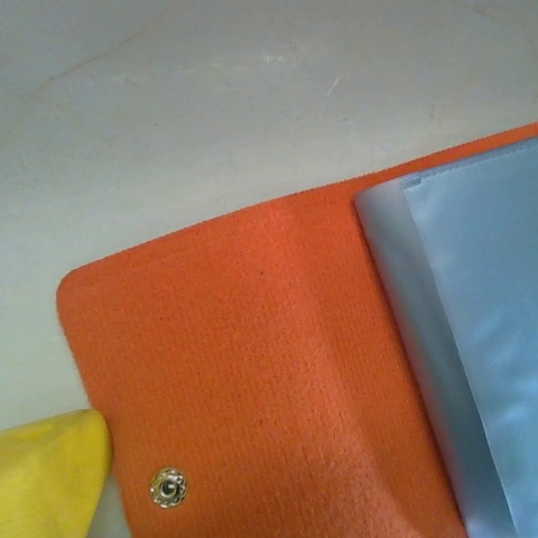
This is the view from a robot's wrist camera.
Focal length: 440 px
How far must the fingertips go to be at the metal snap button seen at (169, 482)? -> I estimate 37 millimetres.
